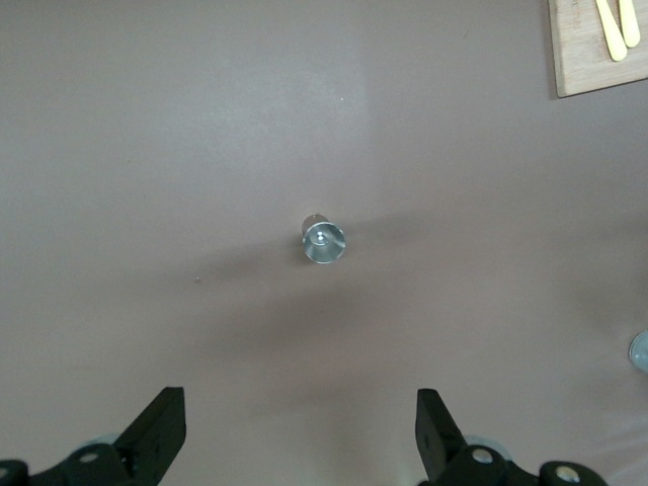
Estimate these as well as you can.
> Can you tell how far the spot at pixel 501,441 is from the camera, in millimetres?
665
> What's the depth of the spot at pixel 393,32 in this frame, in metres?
0.523
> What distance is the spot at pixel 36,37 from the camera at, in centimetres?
47.5
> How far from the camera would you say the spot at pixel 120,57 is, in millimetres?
489
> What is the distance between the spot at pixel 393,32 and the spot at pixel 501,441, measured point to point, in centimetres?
67.1
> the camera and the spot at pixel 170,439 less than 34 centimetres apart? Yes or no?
yes
